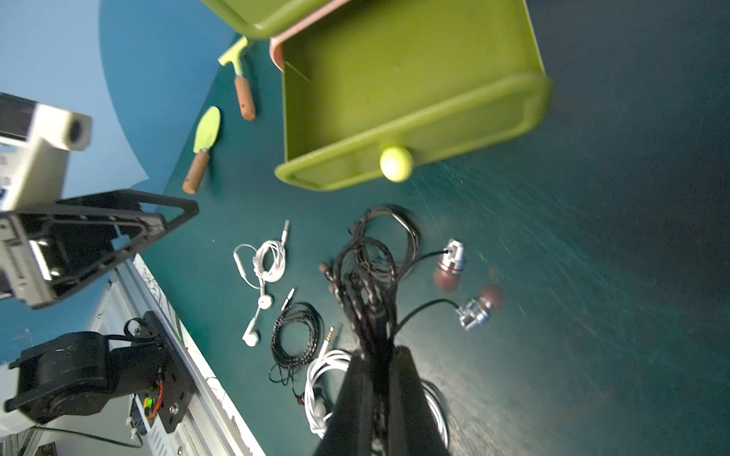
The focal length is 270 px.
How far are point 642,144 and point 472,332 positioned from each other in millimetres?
195

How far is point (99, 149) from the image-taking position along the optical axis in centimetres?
53.0

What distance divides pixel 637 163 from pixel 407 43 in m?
0.205

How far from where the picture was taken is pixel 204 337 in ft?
1.408

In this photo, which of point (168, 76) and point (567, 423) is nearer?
point (567, 423)

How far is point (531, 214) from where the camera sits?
23.8 cm

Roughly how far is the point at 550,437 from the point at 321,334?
0.221 m

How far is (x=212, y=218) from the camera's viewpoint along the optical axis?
0.489 m

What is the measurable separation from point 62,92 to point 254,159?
0.352 metres

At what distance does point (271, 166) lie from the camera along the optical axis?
0.436m

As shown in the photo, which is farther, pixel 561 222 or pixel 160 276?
pixel 160 276

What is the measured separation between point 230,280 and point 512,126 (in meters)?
0.417

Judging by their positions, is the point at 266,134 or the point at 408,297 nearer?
the point at 408,297

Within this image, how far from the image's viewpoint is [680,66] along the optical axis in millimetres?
205

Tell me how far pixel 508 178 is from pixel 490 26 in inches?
4.72

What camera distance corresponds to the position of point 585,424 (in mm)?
197

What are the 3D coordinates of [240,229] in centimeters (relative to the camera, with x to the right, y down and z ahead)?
(-19.9, 0.1, 44.0)

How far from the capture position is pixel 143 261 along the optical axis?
58.7 cm

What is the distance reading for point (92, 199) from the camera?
23.3cm

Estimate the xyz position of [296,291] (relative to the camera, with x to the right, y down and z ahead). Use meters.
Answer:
(-0.089, 0.075, 0.356)

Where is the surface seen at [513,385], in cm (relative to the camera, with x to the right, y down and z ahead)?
(11.9, 11.6, 22.1)

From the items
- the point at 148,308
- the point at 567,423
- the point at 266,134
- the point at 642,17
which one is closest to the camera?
the point at 567,423

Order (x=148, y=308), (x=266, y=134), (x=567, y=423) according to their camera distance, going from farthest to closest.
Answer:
(x=148, y=308), (x=266, y=134), (x=567, y=423)
